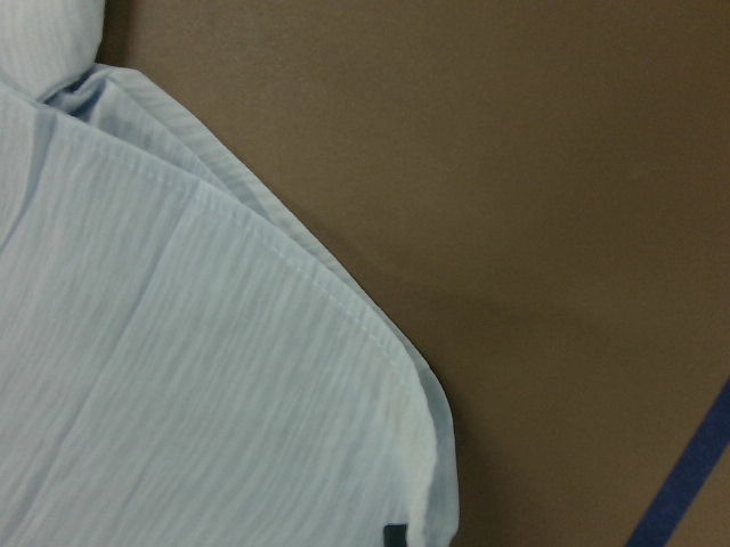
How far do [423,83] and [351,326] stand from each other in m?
0.086

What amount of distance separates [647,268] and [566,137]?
0.160ft

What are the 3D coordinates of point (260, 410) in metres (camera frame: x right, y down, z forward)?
(-0.037, 0.048, 0.182)

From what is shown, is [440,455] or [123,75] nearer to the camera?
[440,455]

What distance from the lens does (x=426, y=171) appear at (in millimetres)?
177

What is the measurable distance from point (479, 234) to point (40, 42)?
0.584 ft

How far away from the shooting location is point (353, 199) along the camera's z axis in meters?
0.181

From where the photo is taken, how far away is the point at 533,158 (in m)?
0.172

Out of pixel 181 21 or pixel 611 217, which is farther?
pixel 181 21

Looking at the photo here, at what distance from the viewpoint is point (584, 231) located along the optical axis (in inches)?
6.65

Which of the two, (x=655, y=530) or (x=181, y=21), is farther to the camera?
(x=181, y=21)

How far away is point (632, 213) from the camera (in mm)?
167

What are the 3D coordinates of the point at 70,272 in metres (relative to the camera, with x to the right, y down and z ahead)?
(-0.109, 0.000, 0.193)

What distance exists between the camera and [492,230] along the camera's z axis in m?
0.173

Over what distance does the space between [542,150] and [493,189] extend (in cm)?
2.0

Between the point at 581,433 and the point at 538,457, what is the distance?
0.61 inches

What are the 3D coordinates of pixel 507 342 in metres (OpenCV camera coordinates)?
(0.046, 0.023, 0.172)

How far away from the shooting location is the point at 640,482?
0.165 m

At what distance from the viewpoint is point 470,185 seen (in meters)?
0.175

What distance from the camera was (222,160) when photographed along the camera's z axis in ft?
0.617

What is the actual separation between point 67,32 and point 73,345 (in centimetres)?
11.7
